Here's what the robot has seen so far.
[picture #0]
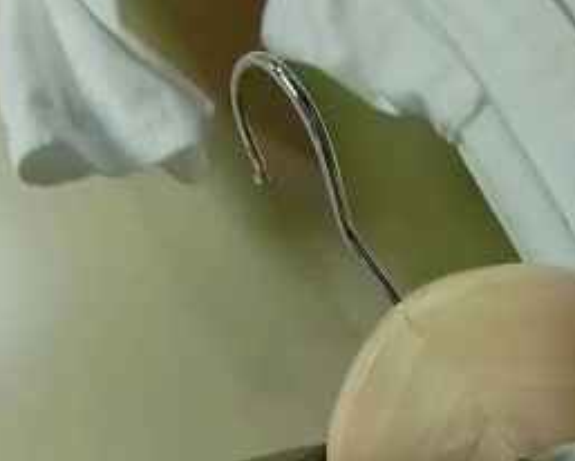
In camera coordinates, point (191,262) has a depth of 0.36 metres.
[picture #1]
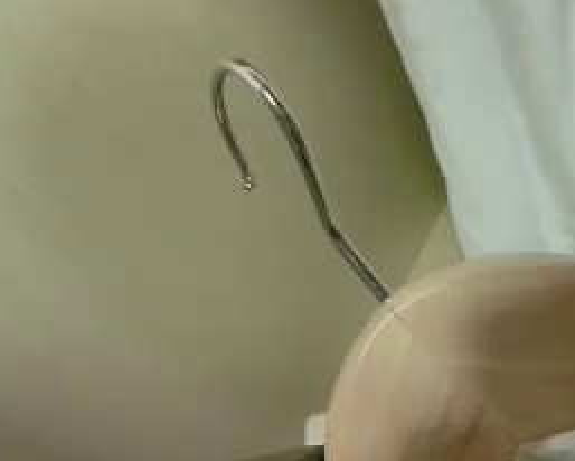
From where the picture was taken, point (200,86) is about 0.30 metres away.
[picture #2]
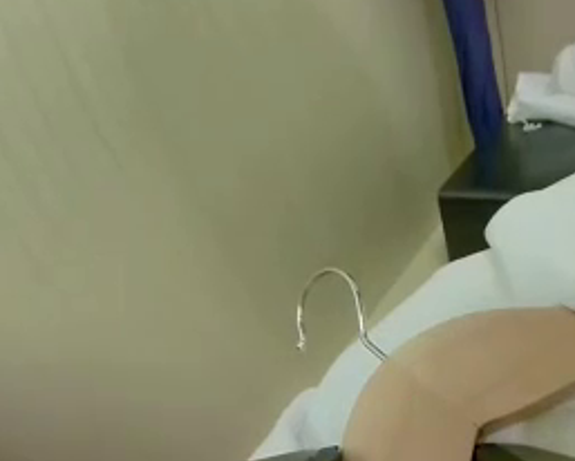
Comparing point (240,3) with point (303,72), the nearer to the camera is point (240,3).
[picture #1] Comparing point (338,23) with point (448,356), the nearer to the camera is point (448,356).
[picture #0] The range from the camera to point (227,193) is 0.39 metres.
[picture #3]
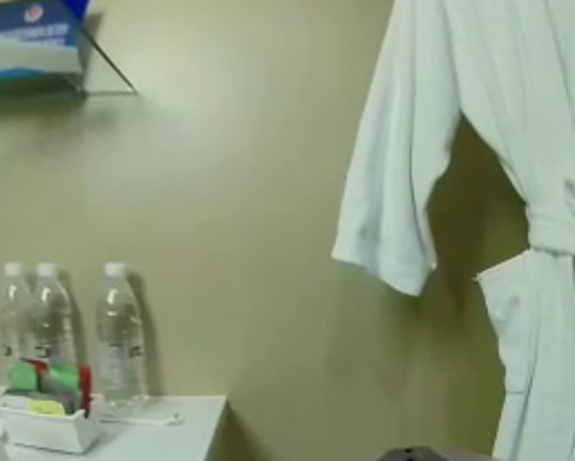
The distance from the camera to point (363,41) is 0.59 metres.
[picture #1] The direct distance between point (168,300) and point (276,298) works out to 0.09 metres.
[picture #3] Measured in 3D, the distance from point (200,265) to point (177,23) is 0.42 metres.
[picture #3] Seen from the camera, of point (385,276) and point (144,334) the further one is point (144,334).
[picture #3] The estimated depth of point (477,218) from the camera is 0.56 metres.
